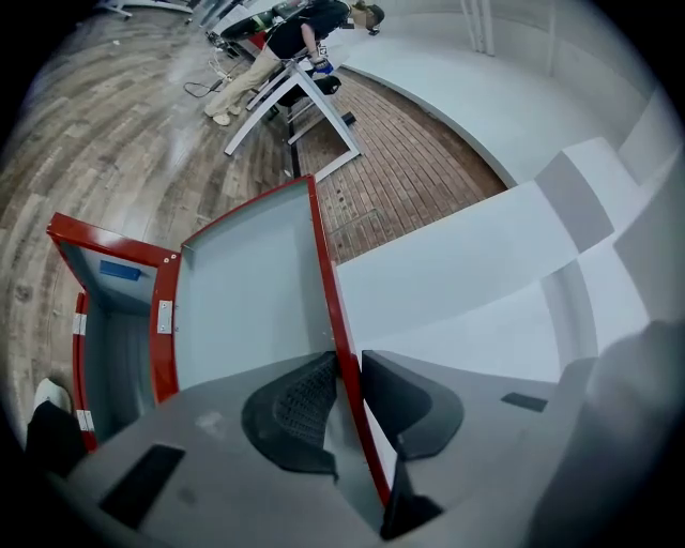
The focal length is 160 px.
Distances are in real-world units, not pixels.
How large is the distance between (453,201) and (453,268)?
0.486 metres

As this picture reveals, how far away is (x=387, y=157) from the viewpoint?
41.76 inches

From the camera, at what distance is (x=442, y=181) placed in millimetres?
847

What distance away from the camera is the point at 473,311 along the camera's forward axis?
53.1cm

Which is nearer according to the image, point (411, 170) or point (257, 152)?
point (411, 170)

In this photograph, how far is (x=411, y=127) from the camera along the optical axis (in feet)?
3.283

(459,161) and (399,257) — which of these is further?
(459,161)

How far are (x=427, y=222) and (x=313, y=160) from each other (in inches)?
53.71

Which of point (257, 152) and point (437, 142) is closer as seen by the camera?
point (437, 142)

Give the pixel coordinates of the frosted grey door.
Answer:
(252,288)

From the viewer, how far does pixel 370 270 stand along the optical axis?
777 mm

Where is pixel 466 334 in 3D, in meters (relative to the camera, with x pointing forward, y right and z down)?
(0.531, 0.471, 0.243)

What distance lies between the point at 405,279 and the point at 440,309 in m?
0.195

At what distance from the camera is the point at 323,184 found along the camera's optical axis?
1327mm

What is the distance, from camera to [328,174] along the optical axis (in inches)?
51.67

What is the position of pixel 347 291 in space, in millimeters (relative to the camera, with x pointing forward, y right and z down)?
(817, 5, 95)

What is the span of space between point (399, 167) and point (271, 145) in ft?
4.606

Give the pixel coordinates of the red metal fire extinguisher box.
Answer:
(163, 344)

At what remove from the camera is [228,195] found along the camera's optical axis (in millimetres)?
795
